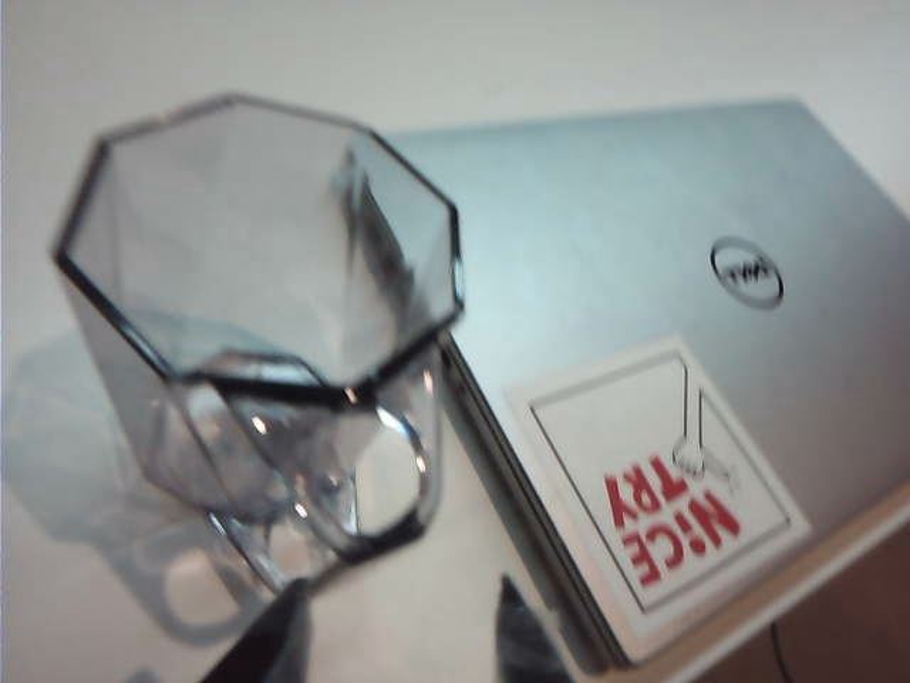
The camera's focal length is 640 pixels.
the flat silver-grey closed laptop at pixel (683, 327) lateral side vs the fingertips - Right.
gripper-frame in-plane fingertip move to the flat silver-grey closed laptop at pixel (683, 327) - Right 99 millimetres, down 48 millimetres.
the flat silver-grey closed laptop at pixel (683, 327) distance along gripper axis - 179 millimetres.
